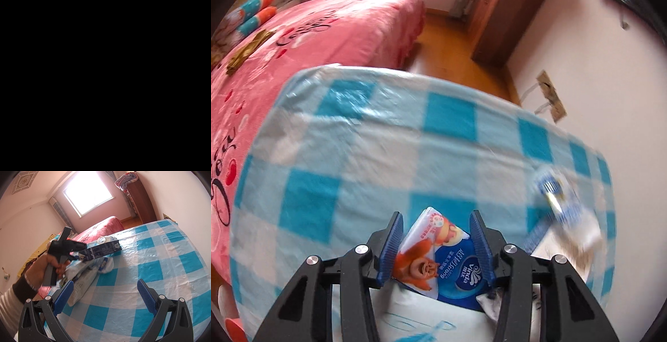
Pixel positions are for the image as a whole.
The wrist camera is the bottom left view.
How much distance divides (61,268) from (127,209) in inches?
102.18

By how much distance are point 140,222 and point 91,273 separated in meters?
1.98

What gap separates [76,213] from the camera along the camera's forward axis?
2.57 meters

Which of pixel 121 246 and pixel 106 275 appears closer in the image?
pixel 106 275

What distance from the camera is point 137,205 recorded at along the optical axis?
3.758 feet

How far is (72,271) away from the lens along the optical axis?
0.700 ft

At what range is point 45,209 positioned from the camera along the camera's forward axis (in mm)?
2066

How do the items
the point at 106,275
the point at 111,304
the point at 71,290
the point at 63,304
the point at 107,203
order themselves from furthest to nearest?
the point at 107,203, the point at 106,275, the point at 111,304, the point at 71,290, the point at 63,304

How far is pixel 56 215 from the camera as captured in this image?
256.3cm

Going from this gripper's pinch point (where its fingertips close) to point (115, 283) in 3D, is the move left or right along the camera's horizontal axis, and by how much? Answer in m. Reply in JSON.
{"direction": "right", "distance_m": 0.021}

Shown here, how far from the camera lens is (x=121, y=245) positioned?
0.984ft

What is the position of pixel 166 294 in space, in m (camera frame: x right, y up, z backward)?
(0.110, -0.067, -0.106)

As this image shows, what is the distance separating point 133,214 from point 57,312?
2.64m

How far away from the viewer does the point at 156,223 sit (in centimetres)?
28.5

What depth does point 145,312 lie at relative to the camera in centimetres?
10.7

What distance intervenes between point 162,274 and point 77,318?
0.742 ft

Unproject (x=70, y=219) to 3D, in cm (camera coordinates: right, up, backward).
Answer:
(-144.0, 152.9, -275.2)

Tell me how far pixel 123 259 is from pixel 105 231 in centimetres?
86.8

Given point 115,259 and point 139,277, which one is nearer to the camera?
point 139,277

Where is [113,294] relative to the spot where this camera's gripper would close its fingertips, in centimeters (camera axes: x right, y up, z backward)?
(1.5, -4.6, -4.0)

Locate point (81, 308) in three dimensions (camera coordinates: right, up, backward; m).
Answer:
(-0.066, -0.134, -0.177)

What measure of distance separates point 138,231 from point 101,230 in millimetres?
794

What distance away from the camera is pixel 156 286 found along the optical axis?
131 millimetres

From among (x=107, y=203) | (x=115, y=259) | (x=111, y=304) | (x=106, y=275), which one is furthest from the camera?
(x=107, y=203)

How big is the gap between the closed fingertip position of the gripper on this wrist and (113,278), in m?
0.08

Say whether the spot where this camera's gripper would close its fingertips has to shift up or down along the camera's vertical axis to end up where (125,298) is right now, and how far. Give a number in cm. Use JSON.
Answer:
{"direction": "down", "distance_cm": 4.6}

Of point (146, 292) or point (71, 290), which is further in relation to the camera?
point (71, 290)
